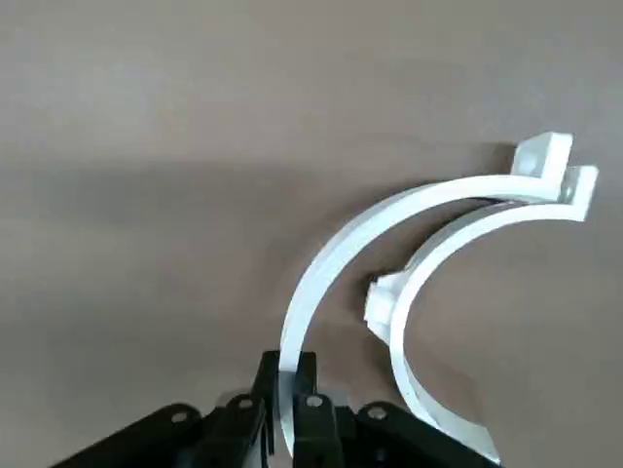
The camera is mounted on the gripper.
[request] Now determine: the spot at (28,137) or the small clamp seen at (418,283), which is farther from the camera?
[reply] The spot at (28,137), by depth.
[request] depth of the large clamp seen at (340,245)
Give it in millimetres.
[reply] About 137mm.
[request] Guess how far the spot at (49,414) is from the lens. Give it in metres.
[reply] Its depth is about 0.204m.
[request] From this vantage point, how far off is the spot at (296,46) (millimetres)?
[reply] Approximately 155mm.
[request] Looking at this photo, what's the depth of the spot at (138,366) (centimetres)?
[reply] The camera is 19.2cm from the spot at (138,366).
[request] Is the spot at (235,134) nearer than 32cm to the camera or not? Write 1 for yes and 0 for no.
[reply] 1
